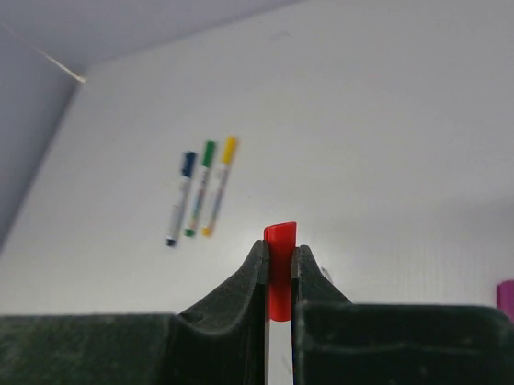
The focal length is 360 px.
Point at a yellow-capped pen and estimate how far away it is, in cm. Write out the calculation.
Location: (230, 150)
Opposite edges: (205, 236), (233, 135)
Size in the image = √((233 - 205)² + (236 - 135)²) = 105 px
Physical size ≈ 14.5 cm
Depth = focal length · physical size / size in the image = 360 · 14.5 / 105 = 49.7 cm
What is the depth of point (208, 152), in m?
0.508
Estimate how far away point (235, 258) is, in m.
0.418
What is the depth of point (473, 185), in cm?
34.0
